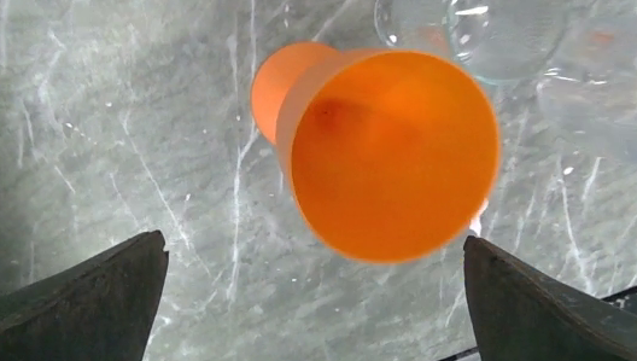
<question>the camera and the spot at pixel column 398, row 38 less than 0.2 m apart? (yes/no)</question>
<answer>No</answer>
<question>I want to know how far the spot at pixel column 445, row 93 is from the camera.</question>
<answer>~0.207 m</answer>
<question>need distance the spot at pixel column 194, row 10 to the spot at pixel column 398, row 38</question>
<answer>~0.132 m</answer>
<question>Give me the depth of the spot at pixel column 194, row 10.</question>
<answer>~0.316 m</answer>
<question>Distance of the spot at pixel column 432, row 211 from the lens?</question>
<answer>~0.219 m</answer>
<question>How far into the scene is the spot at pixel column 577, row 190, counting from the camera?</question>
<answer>~0.419 m</answer>
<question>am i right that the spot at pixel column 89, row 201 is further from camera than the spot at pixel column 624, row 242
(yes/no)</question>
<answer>No</answer>
